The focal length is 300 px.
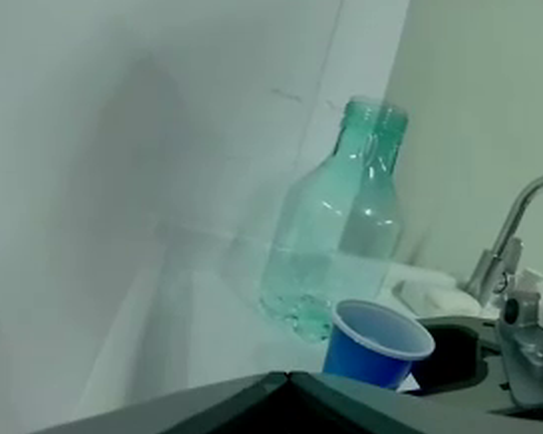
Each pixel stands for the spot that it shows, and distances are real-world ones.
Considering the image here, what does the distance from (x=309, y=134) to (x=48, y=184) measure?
0.365m

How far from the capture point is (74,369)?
0.427 m

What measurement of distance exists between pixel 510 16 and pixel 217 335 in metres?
0.900

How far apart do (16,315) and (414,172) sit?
0.769m

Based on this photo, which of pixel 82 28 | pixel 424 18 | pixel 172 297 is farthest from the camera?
pixel 424 18

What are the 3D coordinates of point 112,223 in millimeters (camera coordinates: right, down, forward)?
(-219, 9, 387)

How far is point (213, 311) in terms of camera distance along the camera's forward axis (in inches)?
11.17

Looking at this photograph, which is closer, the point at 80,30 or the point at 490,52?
the point at 80,30

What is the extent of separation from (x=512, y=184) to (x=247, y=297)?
71.3 cm

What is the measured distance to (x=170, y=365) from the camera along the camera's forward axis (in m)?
0.197

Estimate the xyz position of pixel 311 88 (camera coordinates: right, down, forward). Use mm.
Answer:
(52, -172, 380)

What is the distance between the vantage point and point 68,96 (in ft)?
1.120

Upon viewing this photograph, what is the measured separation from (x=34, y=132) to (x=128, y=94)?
0.145m

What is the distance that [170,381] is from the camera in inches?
7.16

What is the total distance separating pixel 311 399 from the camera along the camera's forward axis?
0.085 meters

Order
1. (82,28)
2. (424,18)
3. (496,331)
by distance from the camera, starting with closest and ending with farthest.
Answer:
(496,331) < (82,28) < (424,18)

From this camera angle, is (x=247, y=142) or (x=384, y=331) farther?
(x=247, y=142)

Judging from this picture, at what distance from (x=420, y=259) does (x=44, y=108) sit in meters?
0.728

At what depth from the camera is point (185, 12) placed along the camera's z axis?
33.7 centimetres

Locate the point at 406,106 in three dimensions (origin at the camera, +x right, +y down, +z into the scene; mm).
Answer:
(262, -217, 534)

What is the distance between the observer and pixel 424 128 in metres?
0.551

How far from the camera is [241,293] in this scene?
33.0 cm

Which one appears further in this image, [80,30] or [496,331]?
[80,30]
